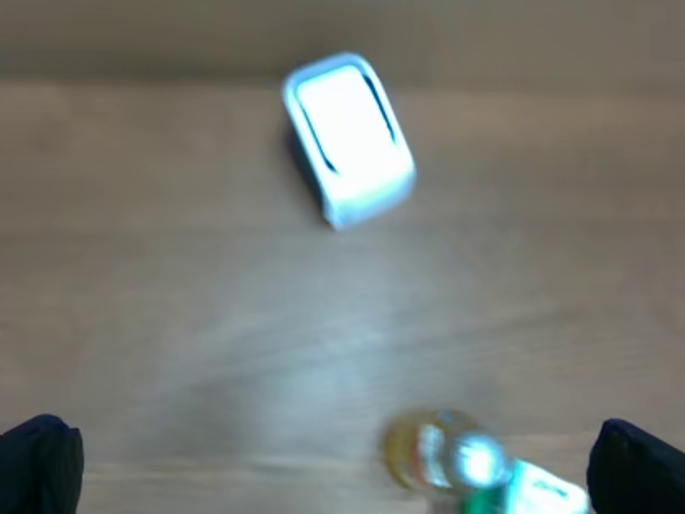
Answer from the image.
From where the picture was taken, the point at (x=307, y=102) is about 46.8 centimetres away.
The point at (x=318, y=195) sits 53.7 centimetres from the camera.
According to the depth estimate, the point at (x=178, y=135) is 53.7 centimetres from the camera.
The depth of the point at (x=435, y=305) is 51.9 centimetres.
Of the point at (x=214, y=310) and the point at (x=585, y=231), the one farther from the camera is the point at (x=585, y=231).
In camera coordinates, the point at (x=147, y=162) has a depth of 52.4 centimetres.
